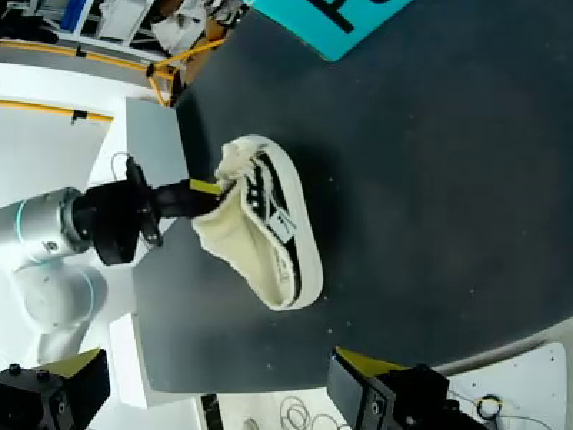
Question: Which lies at a shorter distance from the camera: the spot at pixel (266, 247) or the spot at pixel (247, 100)?
Answer: The spot at pixel (266, 247).

Question: Which lies at a shorter distance from the camera: the spot at pixel (395, 113) or the spot at pixel (149, 39)?
Answer: The spot at pixel (395, 113).

Question: Which lies at a shorter distance from the camera: the spot at pixel (279, 353) or the spot at pixel (55, 85)?
Answer: The spot at pixel (279, 353).

Question: Where along the depth axis is the spot at pixel (29, 56), counting from the camera?
Answer: ~1413 mm.

Question: Based on this photo, what's the distance between the spot at pixel (279, 353) and the spot at pixel (55, 85)?
Answer: ~2417 mm.

